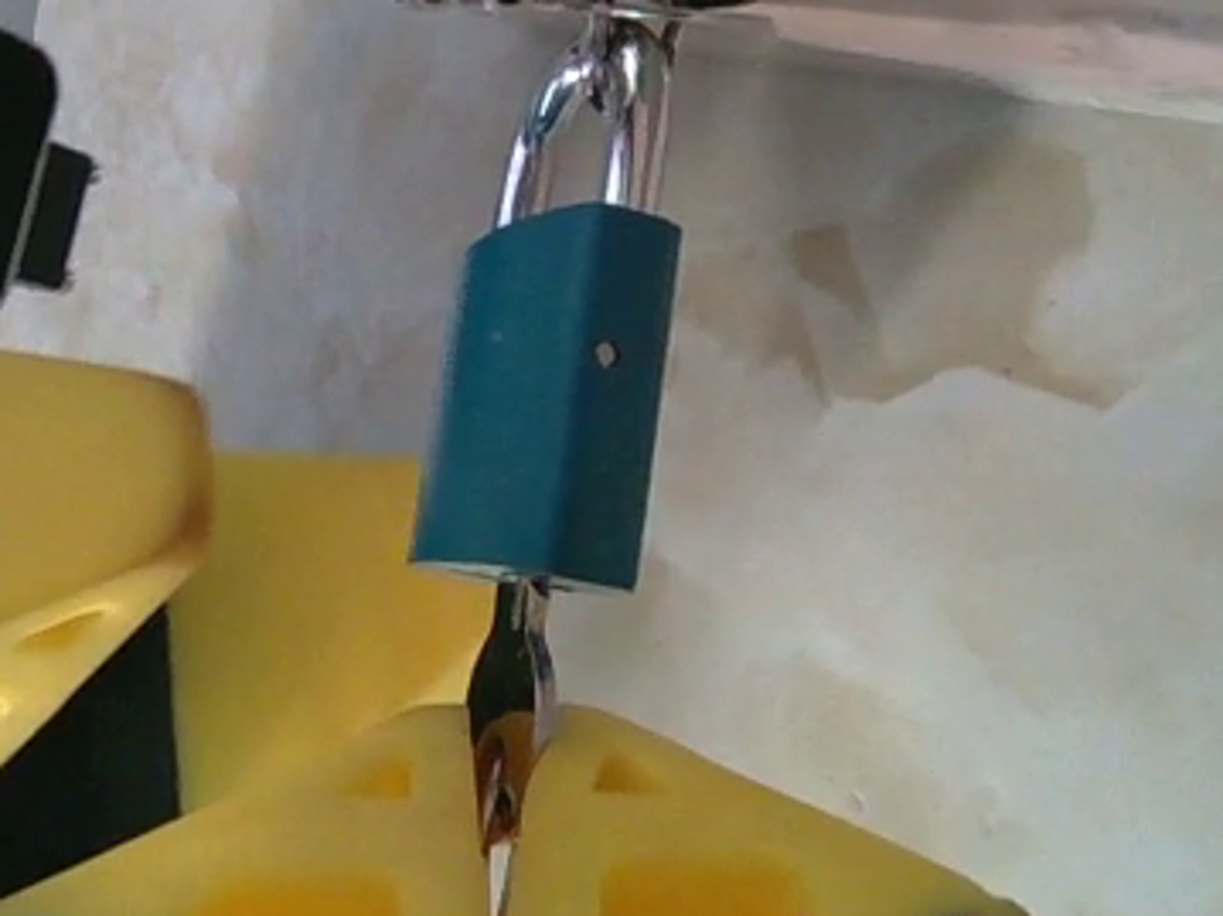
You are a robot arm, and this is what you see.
How long is the padlock physically?
(A) 0.9 cm
(B) 1.4 cm
(C) 2.4 cm
(D) 4.0 cm
-> (D)
Set the gripper width for the padlock: how wide is it?
-> 1.5 cm.
Depth reading at the padlock?
(A) 4.2 cm
(B) 8.6 cm
(C) 17.4 cm
(D) 35.1 cm
-> (B)
